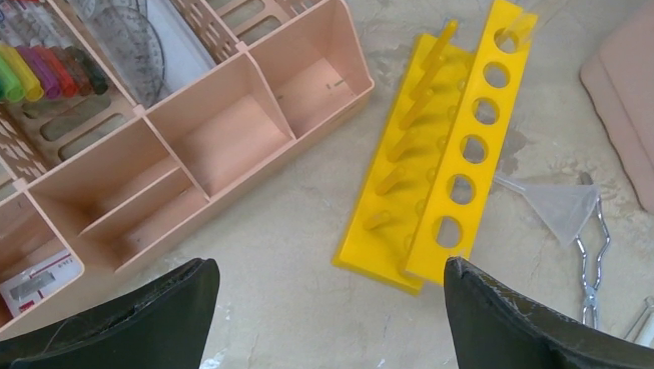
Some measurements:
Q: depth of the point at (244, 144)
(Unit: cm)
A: Somewhere near 34.8 cm.
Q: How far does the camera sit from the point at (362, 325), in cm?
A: 34.9 cm from the camera.
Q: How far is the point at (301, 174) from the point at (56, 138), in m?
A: Best guess: 0.197 m.
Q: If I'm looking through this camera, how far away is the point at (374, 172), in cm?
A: It's roughly 36.9 cm from the lens.
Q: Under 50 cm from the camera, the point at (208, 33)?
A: Yes.
